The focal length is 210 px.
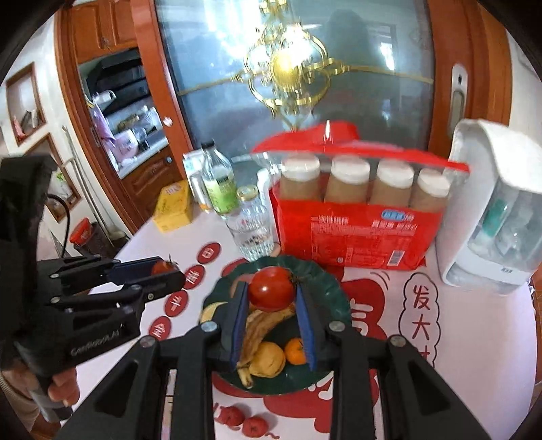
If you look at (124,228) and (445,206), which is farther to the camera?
(124,228)

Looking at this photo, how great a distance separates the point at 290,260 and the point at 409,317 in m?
0.236

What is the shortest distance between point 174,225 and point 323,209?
0.410 meters

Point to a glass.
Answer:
(252, 237)

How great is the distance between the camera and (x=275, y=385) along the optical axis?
0.224 m

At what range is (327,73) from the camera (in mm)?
294

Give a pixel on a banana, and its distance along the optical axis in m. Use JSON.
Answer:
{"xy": [257, 334], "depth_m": 0.235}

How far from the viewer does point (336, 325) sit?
78 millimetres

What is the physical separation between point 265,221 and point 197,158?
0.301 m

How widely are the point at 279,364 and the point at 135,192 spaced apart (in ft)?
4.461

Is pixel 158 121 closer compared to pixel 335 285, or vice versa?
pixel 335 285

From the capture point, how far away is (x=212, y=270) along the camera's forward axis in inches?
15.96

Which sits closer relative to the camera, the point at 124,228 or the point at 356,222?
the point at 356,222

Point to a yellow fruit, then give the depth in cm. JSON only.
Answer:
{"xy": [269, 360], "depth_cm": 22.3}

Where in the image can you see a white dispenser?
[494,210]

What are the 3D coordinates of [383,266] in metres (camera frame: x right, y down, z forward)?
(0.202, 0.061, 0.332)

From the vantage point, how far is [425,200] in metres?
0.225

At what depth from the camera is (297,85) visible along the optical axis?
334 mm

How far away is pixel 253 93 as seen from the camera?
37.9cm

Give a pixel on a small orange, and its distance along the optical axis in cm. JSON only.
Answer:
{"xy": [295, 352], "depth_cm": 24.1}

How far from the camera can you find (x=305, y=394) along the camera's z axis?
0.222 m

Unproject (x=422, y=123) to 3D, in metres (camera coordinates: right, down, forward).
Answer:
(0.298, -0.216, 0.284)

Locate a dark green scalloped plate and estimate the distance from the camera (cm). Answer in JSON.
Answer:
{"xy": [334, 288], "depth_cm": 31.5}
